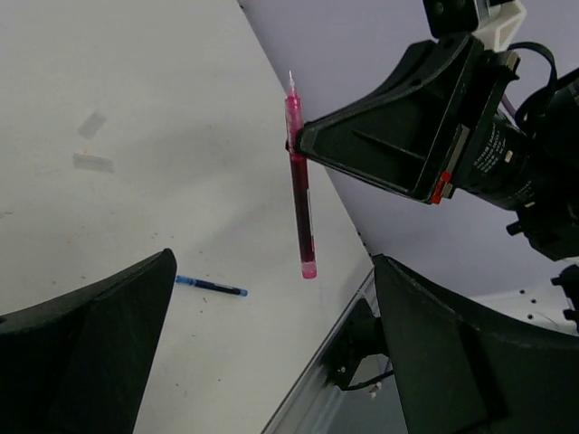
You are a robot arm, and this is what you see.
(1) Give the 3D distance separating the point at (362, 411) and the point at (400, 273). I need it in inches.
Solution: about 23.7 inches
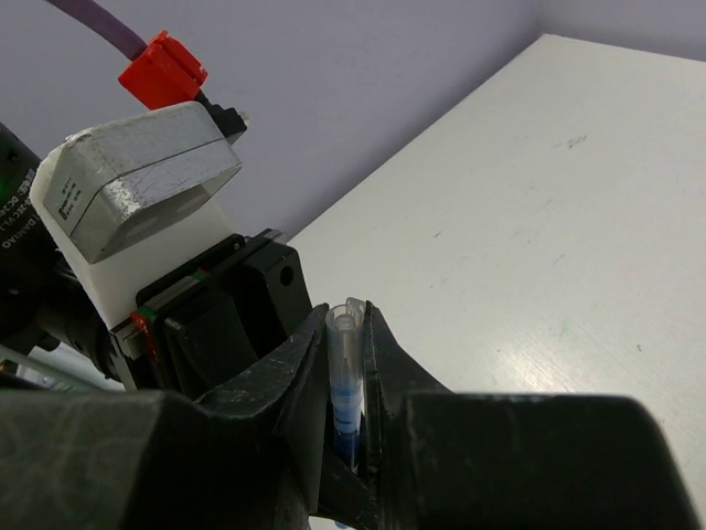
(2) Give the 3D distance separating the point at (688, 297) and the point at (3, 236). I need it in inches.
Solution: about 19.2 inches
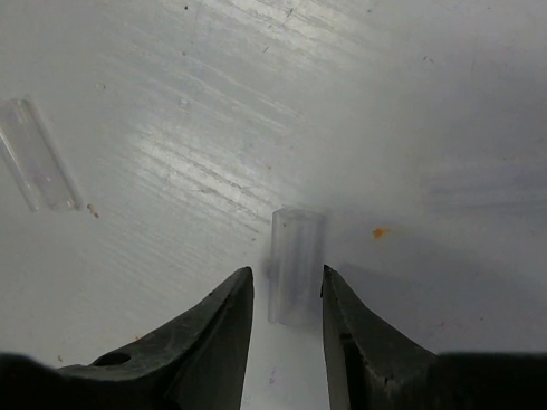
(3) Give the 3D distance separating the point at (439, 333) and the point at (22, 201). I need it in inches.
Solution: about 6.5 inches
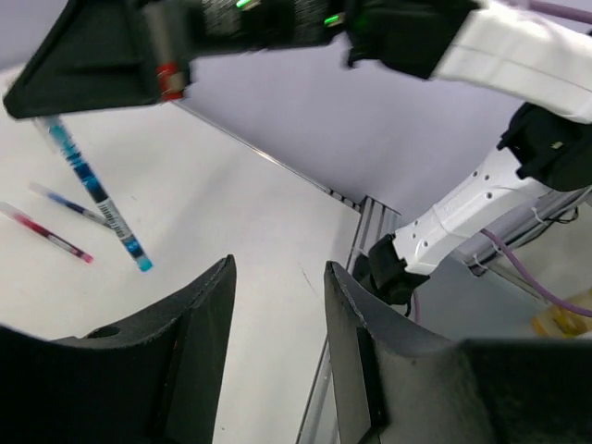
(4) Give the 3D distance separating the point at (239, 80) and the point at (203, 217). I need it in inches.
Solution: about 12.8 inches
